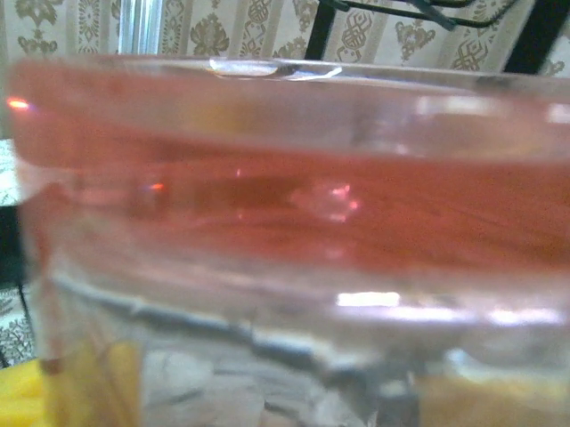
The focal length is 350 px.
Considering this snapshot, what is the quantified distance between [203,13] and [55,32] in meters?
0.197

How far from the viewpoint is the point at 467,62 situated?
0.405 metres

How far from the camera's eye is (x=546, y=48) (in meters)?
0.374

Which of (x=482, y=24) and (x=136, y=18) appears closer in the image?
(x=482, y=24)

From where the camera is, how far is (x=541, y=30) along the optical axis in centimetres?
37.1

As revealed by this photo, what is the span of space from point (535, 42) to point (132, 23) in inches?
21.22

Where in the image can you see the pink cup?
(285, 205)

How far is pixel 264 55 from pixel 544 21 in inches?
13.08

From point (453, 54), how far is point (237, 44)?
0.961 feet

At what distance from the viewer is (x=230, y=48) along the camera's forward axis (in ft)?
1.673

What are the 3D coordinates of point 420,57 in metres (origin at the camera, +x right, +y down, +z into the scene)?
(0.162, -0.192, 0.421)

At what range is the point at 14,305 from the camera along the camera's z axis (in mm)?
202

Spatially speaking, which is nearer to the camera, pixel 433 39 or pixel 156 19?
pixel 433 39

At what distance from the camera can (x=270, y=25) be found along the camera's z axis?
1.564 feet

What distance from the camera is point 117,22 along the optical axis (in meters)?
0.516

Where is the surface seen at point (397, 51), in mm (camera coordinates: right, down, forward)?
(136, -202, 428)

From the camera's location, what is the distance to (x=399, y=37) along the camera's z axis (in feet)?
1.388
